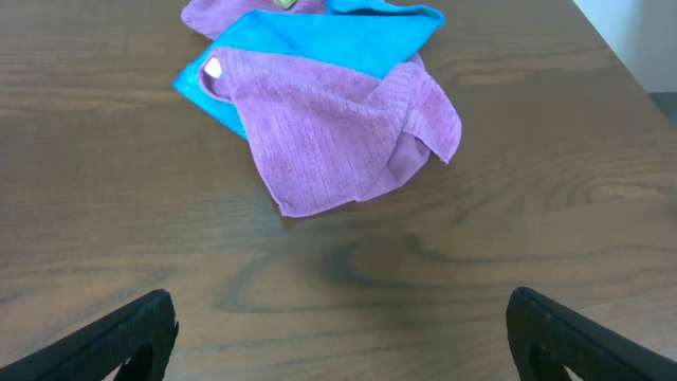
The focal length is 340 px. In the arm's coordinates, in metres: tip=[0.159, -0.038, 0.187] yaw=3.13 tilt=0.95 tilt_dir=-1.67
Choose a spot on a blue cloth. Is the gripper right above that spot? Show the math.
Blue cloth: at (370, 35)
Where the gripper would land: (307, 357)
Gap right in the image ≈ 0.054 m
Gap up in the image ≈ 0.325 m
Image right, in the arm's axes = (cos(yaw), sin(yaw)) = (cos(3.13), sin(3.13)) = (-1.000, 0.012)
Image up, in the arm's axes = (-sin(yaw), cos(yaw)) = (-0.012, -1.000)
Move = gap right × image right + gap up × image up = 0.054 × (-1.000, 0.012) + 0.325 × (-0.012, -1.000) = (-0.058, -0.324) m
Target = tip + move = (0.159, -0.038) + (-0.058, -0.324) = (0.101, -0.362) m
Length of the move = √((-0.058)² + (-0.324)²) = 0.329 m
Lined up (within 0.02 m)? 0.329 ≥ 0.02, so no
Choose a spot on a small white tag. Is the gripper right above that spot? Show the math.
Small white tag: at (213, 68)
Where the gripper would land: (307, 357)
Gap right in the image ≈ -0.114 m
Gap up in the image ≈ 0.275 m
Image right, in the arm's axes = (cos(yaw), sin(yaw)) = (cos(3.13), sin(3.13)) = (-1.000, 0.012)
Image up, in the arm's axes = (-sin(yaw), cos(yaw)) = (-0.012, -1.000)
Move = gap right × image right + gap up × image up = -0.114 × (-1.000, 0.012) + 0.275 × (-0.012, -1.000) = (0.111, -0.276) m
Target = tip + move = (0.159, -0.038) + (0.111, -0.276) = (0.270, -0.314) m
Length of the move = √(0.111² + (-0.276)²) = 0.297 m
Lined up (within 0.02 m)? 0.297 ≥ 0.02, so no
